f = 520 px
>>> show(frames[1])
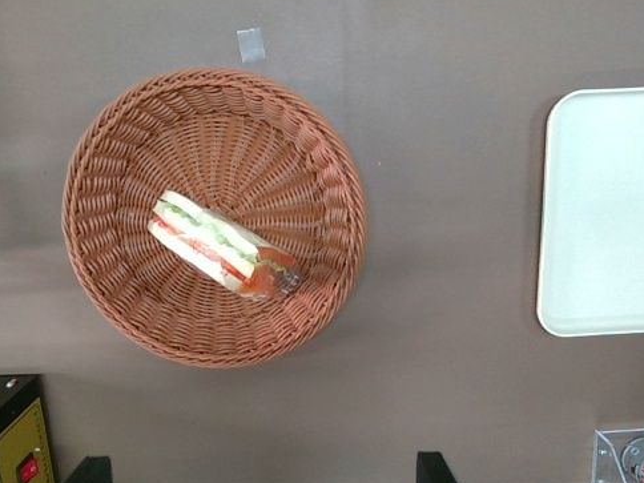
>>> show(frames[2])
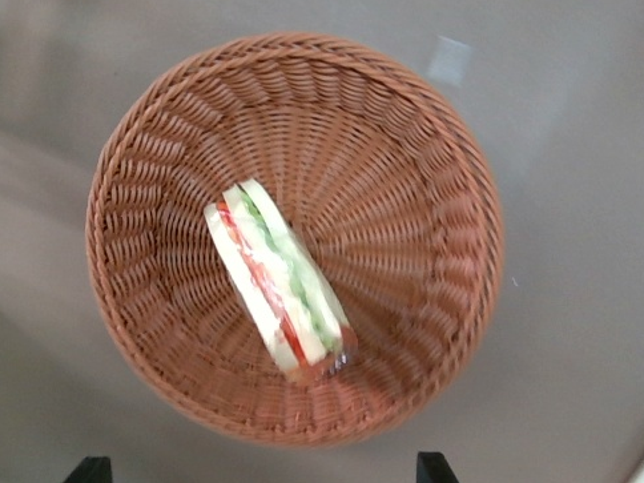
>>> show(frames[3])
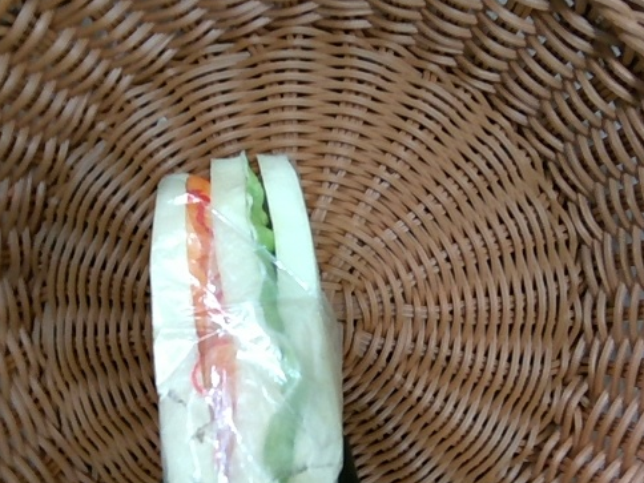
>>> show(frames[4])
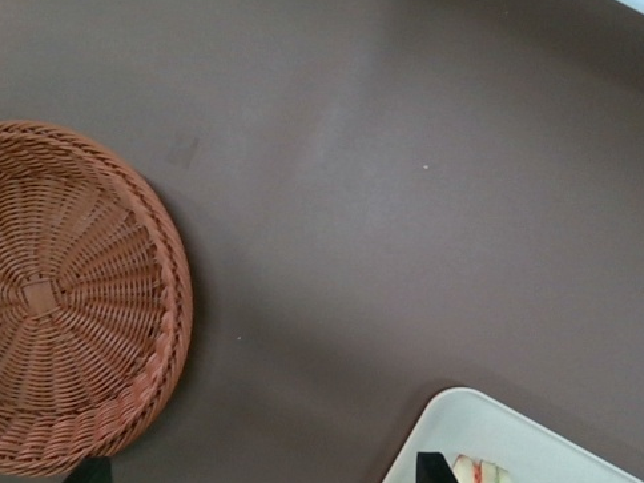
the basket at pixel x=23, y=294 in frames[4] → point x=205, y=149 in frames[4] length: 21 cm
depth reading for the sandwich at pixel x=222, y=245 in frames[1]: 46 cm
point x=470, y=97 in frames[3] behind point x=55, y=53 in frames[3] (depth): 3 cm
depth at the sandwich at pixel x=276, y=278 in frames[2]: 33 cm
